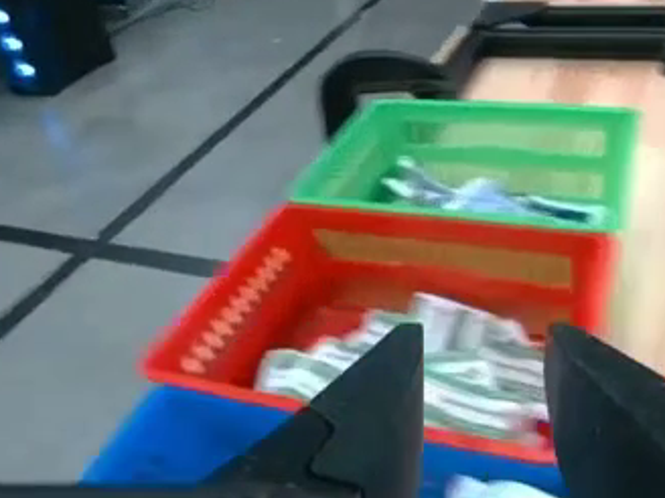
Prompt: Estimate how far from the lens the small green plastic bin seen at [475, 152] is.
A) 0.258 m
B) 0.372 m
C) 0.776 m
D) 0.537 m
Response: B

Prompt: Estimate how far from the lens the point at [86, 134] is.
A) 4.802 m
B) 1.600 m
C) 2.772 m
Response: C

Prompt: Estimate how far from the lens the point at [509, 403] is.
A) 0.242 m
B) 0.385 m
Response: A

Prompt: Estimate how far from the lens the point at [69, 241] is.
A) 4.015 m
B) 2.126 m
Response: B

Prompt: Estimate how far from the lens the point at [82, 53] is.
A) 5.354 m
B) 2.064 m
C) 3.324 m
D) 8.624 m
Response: C

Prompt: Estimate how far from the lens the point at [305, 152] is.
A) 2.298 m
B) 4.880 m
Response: A

